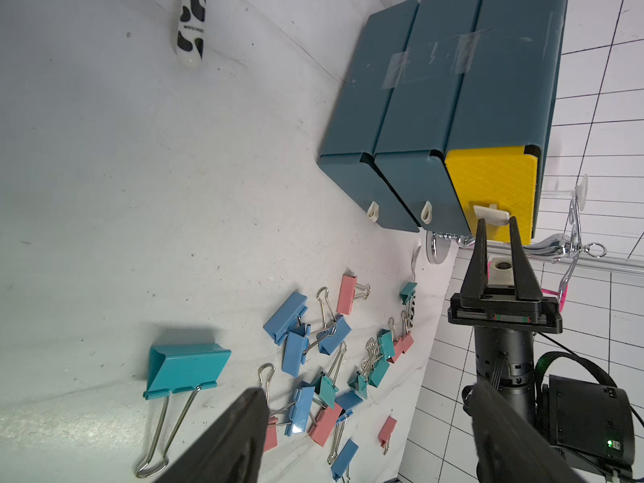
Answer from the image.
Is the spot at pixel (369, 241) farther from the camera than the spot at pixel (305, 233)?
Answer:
Yes
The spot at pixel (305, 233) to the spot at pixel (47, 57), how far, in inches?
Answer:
My estimate is 8.7 inches.
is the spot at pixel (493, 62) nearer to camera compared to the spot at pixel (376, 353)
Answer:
Yes
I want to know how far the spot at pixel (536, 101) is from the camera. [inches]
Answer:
I'd say 7.2 inches.
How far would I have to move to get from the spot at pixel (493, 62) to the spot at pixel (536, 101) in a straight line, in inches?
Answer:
Roughly 2.2 inches.
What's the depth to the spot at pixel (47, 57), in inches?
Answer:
Somewhere near 6.6 inches.
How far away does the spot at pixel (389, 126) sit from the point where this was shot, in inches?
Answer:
Maybe 10.3 inches.
